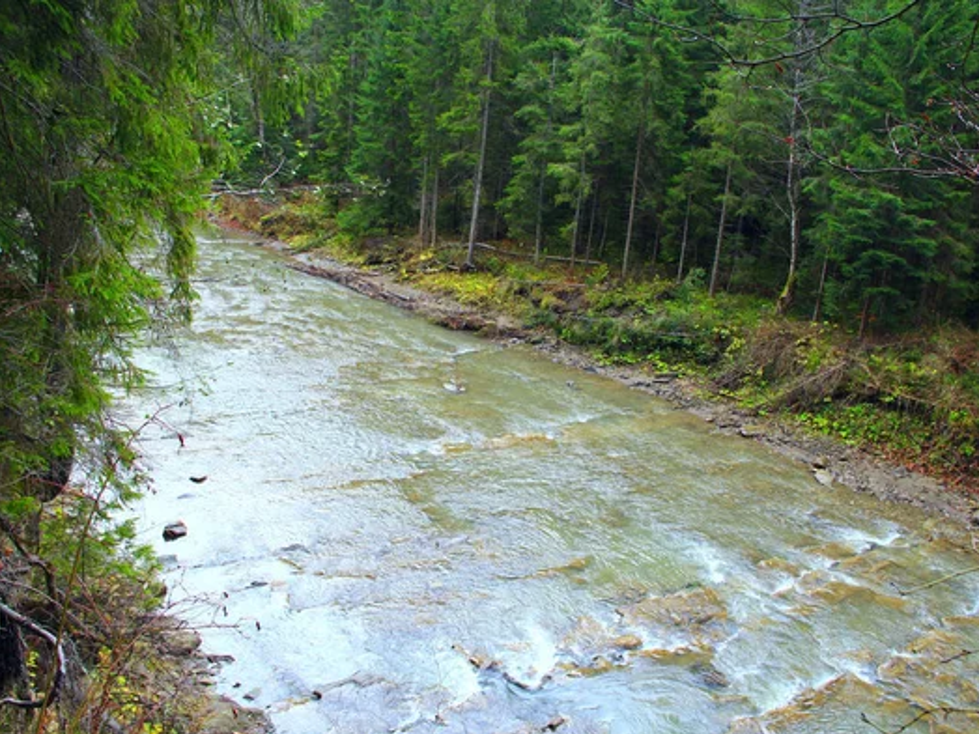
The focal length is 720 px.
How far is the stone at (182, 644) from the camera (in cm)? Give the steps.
Endpoints: (164, 642), (201, 642)
Physical size: about 37.2 cm
Size in the image = 201 - 164 = 37 px
Depth = focal length * physical size / size in the image = 720 * 37.2 / 37 = 723.9 cm
